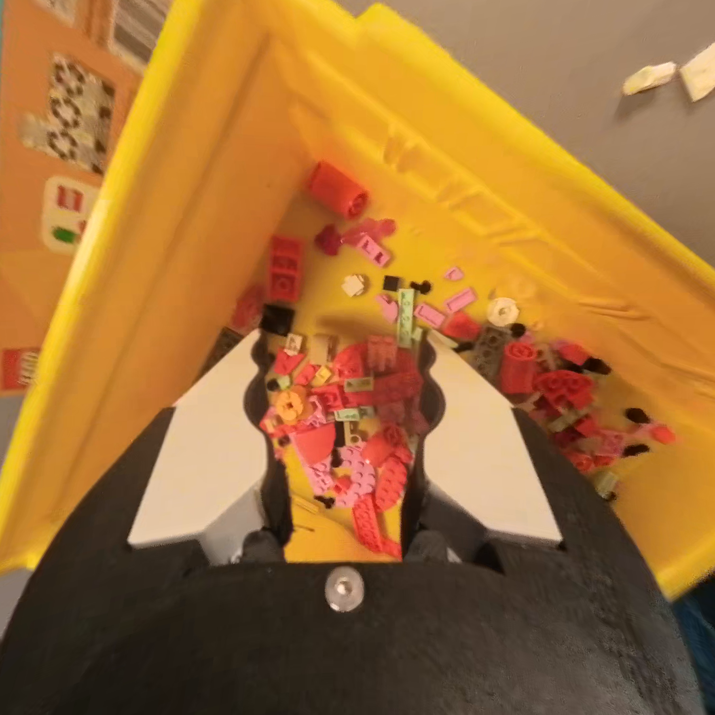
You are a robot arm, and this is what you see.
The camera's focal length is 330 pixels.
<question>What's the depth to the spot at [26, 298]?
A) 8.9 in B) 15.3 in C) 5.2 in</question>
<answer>C</answer>
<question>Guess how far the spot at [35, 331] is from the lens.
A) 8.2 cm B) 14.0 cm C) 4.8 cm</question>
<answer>B</answer>
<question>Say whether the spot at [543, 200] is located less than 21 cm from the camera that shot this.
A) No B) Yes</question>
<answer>B</answer>
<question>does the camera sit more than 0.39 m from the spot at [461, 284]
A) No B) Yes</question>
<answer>A</answer>
